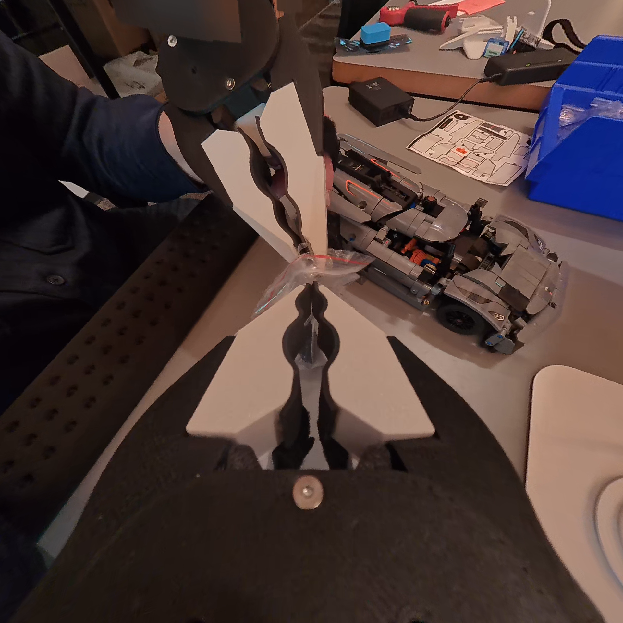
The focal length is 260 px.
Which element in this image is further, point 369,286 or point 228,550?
point 369,286

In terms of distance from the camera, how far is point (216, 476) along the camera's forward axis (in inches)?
2.03

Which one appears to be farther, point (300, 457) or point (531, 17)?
point (531, 17)

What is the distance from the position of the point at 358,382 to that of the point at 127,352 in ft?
0.852

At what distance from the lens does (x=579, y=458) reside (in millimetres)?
205

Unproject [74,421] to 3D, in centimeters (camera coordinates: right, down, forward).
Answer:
(-20.3, 9.4, 22.4)

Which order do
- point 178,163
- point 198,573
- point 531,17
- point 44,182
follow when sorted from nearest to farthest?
point 198,573
point 178,163
point 44,182
point 531,17

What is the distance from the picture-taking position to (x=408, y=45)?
0.527m

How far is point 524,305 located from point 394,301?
0.111m

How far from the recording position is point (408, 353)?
0.088m

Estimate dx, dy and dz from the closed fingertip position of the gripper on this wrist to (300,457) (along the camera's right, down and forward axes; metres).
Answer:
(-0.010, 0.137, 0.067)

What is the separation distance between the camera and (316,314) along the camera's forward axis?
132 mm

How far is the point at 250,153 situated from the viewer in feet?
0.490

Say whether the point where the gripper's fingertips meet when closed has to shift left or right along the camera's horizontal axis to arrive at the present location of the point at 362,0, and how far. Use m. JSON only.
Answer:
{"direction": "right", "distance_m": 0.163}

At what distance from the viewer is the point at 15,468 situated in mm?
208

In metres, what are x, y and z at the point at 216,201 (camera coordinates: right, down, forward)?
(-0.127, -0.147, 0.349)

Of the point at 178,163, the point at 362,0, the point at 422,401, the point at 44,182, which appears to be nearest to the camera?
the point at 422,401

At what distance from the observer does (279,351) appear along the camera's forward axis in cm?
8.8

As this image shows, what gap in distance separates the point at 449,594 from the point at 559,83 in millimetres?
609

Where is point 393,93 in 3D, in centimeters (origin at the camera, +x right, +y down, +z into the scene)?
(14.0, -37.3, 44.8)

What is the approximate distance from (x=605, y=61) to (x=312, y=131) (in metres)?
0.501

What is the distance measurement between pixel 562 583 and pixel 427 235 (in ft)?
0.782

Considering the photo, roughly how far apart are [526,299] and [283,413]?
25.1 centimetres

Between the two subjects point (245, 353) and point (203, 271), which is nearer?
point (245, 353)

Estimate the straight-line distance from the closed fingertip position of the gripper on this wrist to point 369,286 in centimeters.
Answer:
15.9

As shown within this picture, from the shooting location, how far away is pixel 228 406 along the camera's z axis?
0.069m

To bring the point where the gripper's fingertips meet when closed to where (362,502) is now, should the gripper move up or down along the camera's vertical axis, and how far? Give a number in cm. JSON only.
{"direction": "down", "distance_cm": 5.0}
